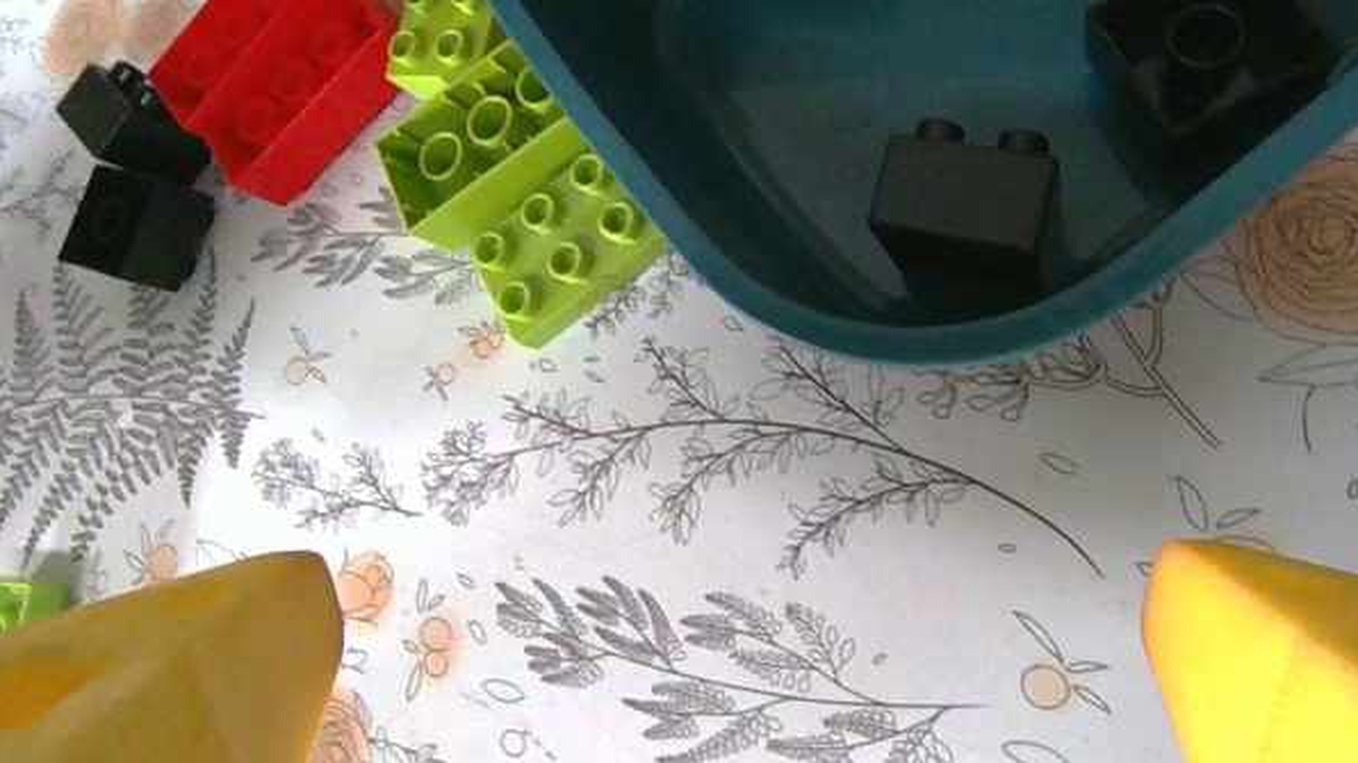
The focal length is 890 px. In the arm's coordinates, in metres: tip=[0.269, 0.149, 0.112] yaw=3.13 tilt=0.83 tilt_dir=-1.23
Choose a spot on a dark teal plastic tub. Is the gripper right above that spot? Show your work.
Dark teal plastic tub: pixel (680, 74)
Where the gripper would land: (914, 571)
Offset right in the picture ~ -0.047 m
Offset up in the picture ~ 0.119 m
Picture right, in the arm's axes = (cos(yaw), sin(yaw)) = (cos(3.13), sin(3.13)) = (-1.000, 0.012)
Picture up, in the arm's axes = (-sin(yaw), cos(yaw)) = (-0.012, -1.000)
Move = offset right * picture right + offset up * picture up = -0.047 * (-1.000, 0.012) + 0.119 * (-0.012, -1.000) = (0.046, -0.120) m
Target = tip + move = (0.269, 0.149) + (0.046, -0.120) = (0.315, 0.029) m
Distance to move = sqrt(0.046**2 + (-0.120)**2) = 0.129 m
Lined up (within 0.02 m)? 0.129 >= 0.02, so no
